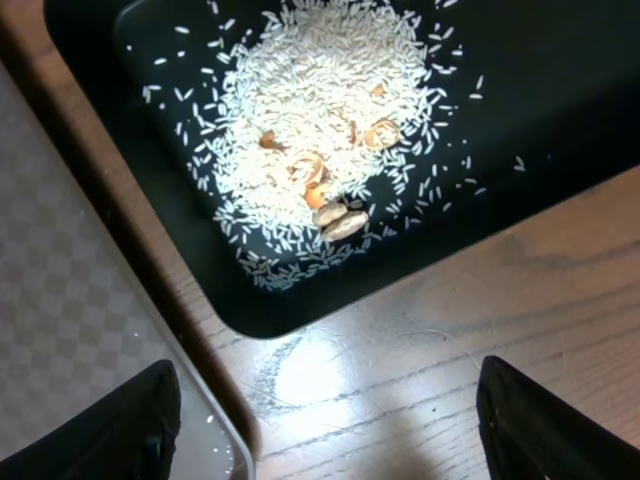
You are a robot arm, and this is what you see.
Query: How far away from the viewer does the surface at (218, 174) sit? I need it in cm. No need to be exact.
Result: 23cm.
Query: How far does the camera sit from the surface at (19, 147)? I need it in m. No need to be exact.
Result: Roughly 0.23m.
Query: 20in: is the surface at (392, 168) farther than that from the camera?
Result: no
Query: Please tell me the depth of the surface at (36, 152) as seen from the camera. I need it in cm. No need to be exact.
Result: I'd estimate 23cm.
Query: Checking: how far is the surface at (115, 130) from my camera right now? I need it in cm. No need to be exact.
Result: I'd say 19cm.
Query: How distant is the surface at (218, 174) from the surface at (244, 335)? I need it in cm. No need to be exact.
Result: ~9cm
